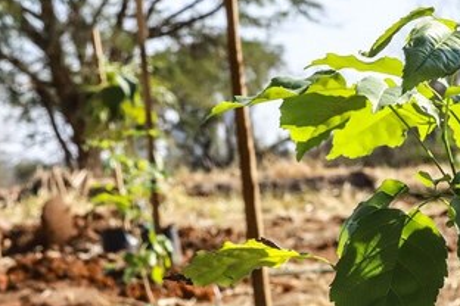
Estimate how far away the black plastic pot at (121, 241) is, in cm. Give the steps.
Endpoints: (100, 239), (138, 239)
Real span ≈ 29.8 cm
Span in the image = 138 − 100 = 38 px
Focal length ≈ 1040 px
Depth = focal length × real span ÷ span in the image = 1040 × 29.8 ÷ 38 = 815.6 cm
